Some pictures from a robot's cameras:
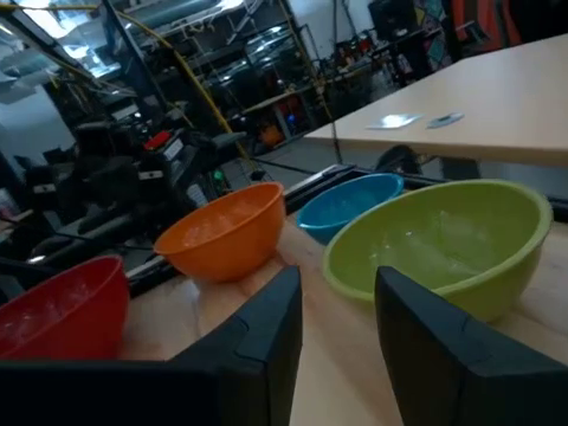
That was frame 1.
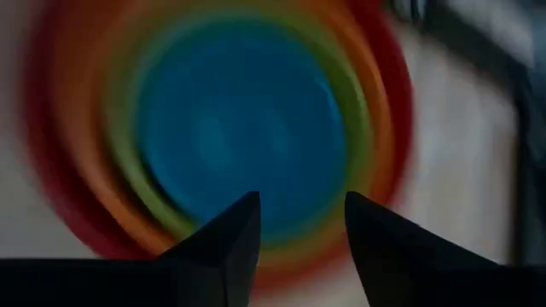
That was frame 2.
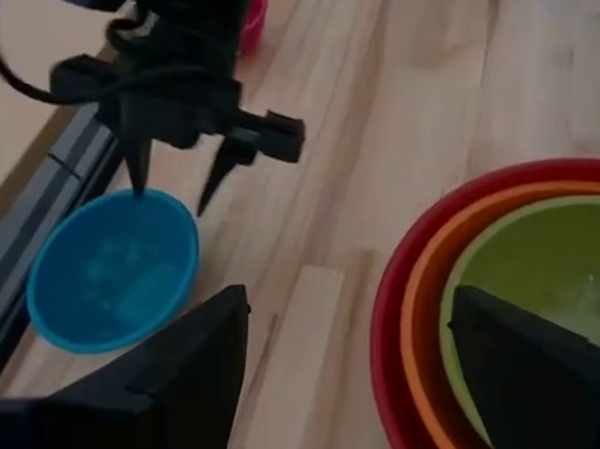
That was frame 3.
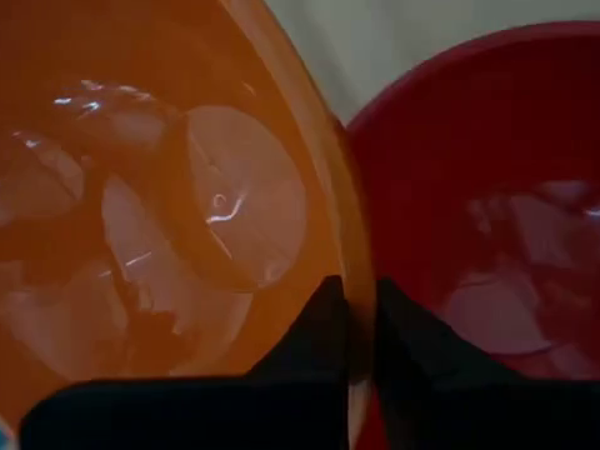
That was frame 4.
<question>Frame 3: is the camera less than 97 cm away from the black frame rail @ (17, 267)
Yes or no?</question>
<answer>yes</answer>
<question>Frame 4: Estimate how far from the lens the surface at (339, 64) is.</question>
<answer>approximately 31.4 cm</answer>
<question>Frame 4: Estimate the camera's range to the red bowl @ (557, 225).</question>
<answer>approximately 24.3 cm</answer>
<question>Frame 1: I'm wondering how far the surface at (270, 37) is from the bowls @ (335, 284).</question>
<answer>approximately 479.2 cm</answer>
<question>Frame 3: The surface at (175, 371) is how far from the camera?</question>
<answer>approximately 6.4 cm</answer>
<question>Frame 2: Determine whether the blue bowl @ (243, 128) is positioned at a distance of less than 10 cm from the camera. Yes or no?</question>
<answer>no</answer>
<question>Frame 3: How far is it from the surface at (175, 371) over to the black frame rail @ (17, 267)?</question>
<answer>approximately 49.7 cm</answer>
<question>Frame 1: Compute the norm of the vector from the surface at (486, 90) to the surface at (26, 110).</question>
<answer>approximately 494.9 cm</answer>
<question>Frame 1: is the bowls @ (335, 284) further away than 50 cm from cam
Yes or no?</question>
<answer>no</answer>
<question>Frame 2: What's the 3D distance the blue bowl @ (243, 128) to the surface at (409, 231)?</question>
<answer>approximately 16.0 cm</answer>
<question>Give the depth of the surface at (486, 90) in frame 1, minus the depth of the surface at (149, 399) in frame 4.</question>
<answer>84.5 cm</answer>
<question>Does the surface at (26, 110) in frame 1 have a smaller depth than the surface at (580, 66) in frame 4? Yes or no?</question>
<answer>no</answer>
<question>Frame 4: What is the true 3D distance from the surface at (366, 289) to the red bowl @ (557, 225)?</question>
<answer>approximately 21.5 cm</answer>
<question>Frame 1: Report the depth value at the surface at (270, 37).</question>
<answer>approximately 458.2 cm</answer>
